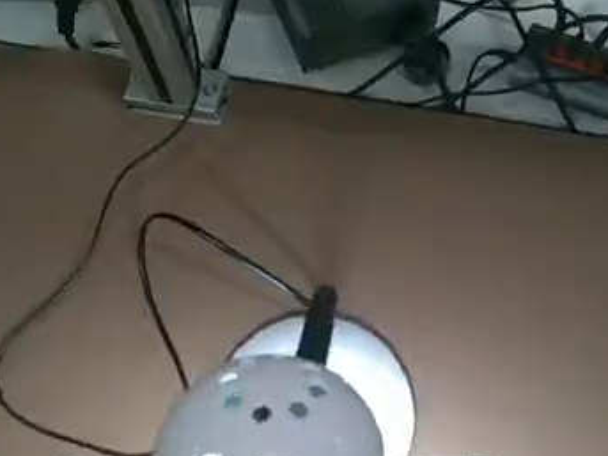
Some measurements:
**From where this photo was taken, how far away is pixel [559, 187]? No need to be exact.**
53 centimetres

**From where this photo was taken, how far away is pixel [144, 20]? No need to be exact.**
47 centimetres

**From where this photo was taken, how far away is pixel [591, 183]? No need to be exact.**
53 centimetres

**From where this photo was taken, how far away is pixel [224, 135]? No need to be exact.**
56 centimetres

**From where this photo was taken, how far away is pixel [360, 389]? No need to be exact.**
46 centimetres

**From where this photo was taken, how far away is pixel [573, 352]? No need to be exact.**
48 centimetres

